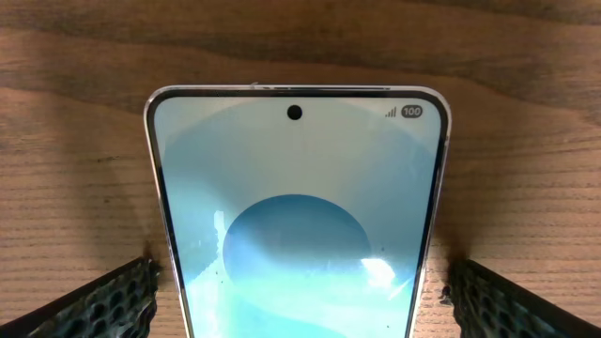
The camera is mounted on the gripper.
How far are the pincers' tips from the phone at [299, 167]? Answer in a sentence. The separation between the fingertips and the phone at [299, 167] measures 1.5 in.
